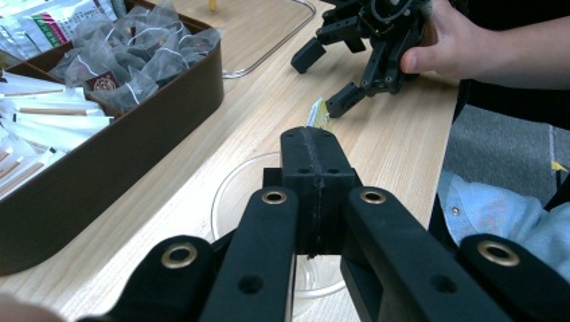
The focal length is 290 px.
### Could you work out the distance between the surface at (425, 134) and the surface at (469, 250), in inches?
About 10.7in.

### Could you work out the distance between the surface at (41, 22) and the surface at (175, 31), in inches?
About 4.4in.

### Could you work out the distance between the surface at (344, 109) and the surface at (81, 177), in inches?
About 9.0in.

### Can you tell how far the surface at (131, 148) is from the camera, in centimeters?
Estimated at 21.4cm.

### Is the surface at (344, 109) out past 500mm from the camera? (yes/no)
no

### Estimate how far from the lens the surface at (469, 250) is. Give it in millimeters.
61mm or so.

